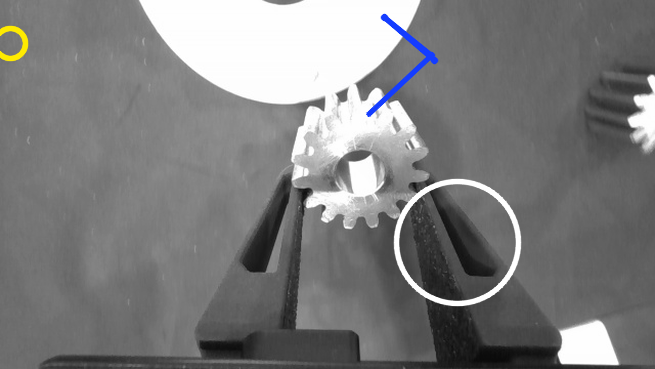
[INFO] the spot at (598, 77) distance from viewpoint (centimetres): 18.9
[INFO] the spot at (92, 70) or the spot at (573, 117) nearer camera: spot at (92, 70)
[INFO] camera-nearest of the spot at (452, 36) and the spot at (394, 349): spot at (452, 36)
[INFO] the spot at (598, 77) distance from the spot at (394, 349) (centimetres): 22.8
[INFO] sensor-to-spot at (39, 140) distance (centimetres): 18.0
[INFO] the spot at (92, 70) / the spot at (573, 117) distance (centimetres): 27.0
